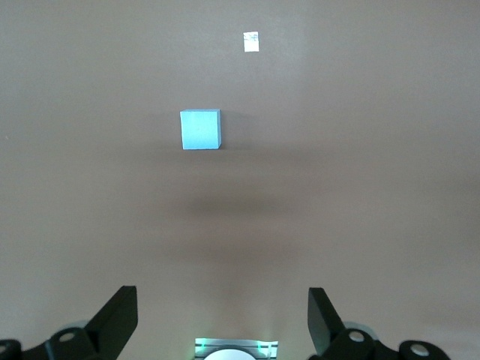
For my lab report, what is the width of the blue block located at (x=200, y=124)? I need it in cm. 6.5
